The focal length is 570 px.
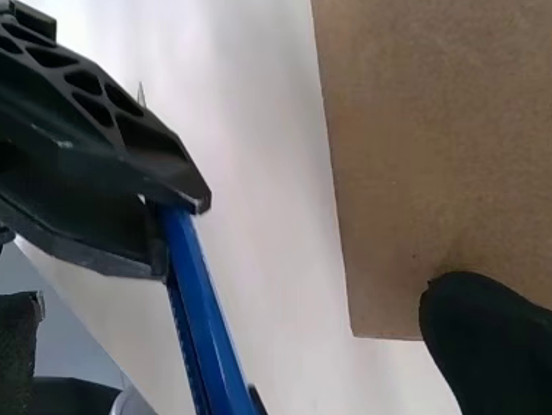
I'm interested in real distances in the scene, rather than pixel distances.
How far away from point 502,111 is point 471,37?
0.014m

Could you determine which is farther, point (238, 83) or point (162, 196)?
point (238, 83)

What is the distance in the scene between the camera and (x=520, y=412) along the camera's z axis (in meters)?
0.074

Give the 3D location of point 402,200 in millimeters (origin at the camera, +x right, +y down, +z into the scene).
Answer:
(23, -1, 109)

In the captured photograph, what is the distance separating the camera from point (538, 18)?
98mm

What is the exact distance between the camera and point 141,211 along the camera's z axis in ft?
0.382

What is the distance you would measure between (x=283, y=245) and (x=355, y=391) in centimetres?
6.7

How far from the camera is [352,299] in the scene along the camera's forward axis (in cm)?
11.5

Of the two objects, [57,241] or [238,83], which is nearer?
[57,241]

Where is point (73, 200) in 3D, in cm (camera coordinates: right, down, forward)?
(-4.3, -0.2, 11.8)

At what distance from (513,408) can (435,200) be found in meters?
0.041

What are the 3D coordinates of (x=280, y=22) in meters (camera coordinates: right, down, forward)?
(0.001, -0.082, 0.263)

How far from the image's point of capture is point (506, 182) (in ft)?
0.328

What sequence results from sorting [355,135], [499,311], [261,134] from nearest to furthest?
[499,311]
[355,135]
[261,134]

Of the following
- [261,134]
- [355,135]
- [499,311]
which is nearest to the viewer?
[499,311]

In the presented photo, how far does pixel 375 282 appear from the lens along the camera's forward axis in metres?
0.112

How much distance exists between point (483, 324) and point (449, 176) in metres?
0.031

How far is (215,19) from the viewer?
0.943ft

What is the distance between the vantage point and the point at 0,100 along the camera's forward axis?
0.357 ft

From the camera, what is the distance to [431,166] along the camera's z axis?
0.107 meters

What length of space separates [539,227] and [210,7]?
23.1 centimetres

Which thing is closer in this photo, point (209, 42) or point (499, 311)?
point (499, 311)

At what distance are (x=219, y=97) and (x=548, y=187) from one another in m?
0.204
